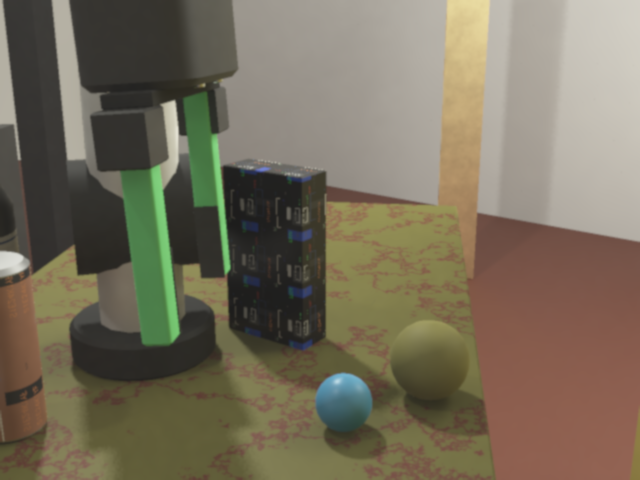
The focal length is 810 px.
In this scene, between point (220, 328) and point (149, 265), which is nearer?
point (149, 265)

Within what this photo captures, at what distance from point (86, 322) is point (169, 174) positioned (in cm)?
16.0

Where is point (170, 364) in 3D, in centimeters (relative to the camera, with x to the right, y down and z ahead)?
(-12.7, 10.6, 68.6)

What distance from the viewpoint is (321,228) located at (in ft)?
2.398

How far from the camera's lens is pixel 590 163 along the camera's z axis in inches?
141.13

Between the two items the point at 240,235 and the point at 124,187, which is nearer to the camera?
the point at 124,187

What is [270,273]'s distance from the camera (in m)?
0.741

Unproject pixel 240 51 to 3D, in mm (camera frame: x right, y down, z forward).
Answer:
(-465, -1102, 4706)

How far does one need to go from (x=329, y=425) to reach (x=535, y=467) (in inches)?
55.91

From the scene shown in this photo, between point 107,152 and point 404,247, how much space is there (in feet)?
2.477

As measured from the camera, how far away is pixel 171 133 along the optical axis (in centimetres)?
65.5

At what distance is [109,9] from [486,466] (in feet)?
1.322

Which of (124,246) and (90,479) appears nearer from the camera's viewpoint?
(90,479)

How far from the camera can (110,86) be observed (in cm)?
32.2

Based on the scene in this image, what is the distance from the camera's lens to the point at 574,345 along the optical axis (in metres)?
2.505

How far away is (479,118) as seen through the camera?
2889mm

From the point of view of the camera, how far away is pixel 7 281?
1.823ft
